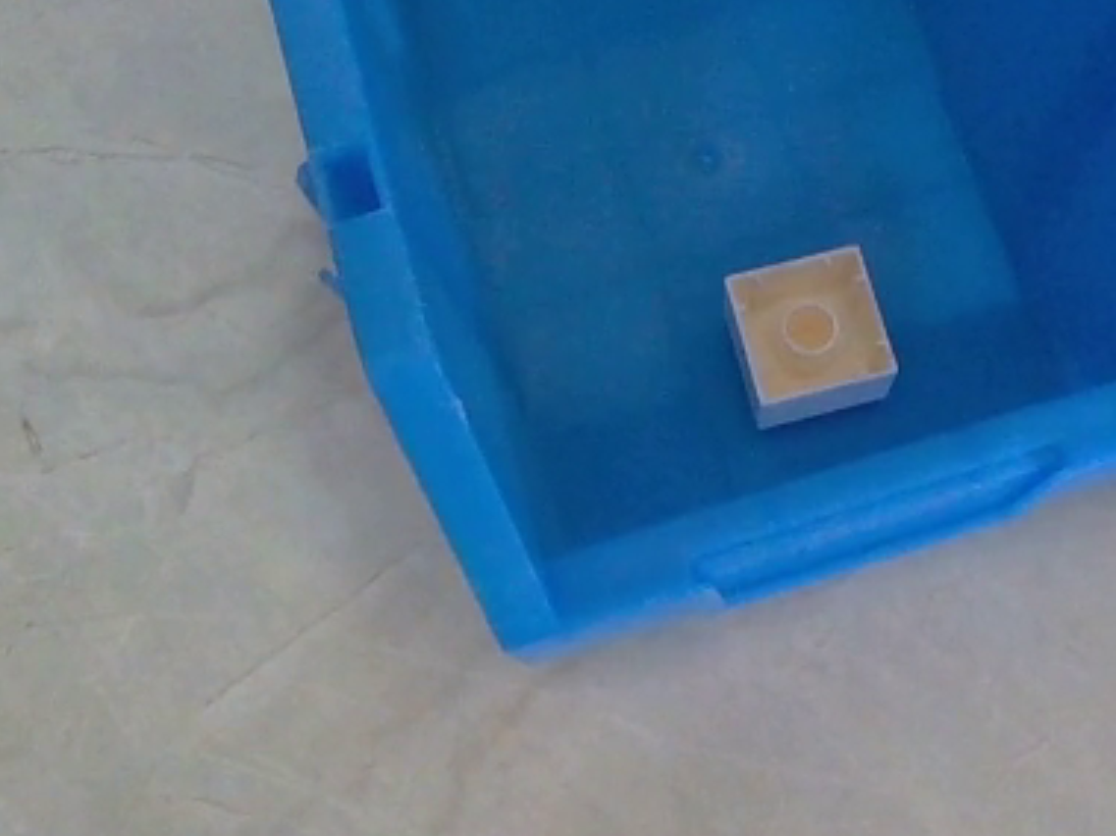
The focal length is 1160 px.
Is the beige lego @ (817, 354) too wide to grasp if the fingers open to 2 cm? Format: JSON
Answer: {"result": true}
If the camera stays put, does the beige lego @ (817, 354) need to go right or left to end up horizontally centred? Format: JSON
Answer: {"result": "left"}
